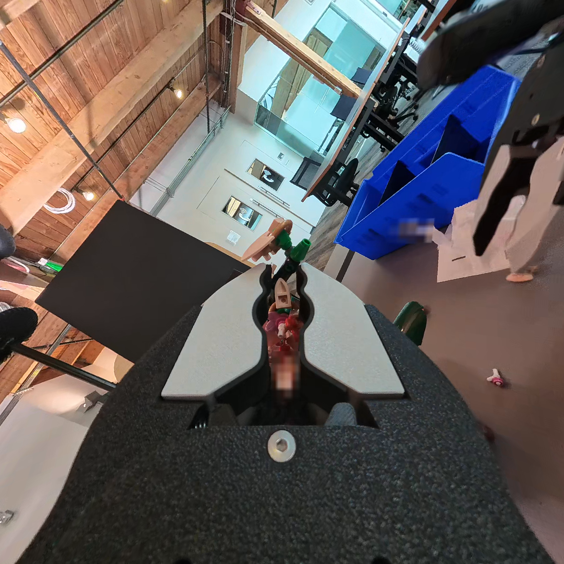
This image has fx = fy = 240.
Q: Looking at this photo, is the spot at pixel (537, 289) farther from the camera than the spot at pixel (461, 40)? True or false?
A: True
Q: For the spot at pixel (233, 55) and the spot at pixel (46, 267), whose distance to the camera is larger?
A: The spot at pixel (233, 55)
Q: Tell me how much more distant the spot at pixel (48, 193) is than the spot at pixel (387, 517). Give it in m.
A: Approx. 2.52 meters
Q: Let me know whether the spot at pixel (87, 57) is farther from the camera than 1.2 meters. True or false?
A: True
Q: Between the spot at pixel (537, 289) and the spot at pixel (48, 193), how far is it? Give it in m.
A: Approx. 3.75 meters
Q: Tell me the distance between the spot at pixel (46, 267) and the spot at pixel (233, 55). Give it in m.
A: Approx. 4.59 meters
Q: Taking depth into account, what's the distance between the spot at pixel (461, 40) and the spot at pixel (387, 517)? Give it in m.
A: Approx. 0.22 meters
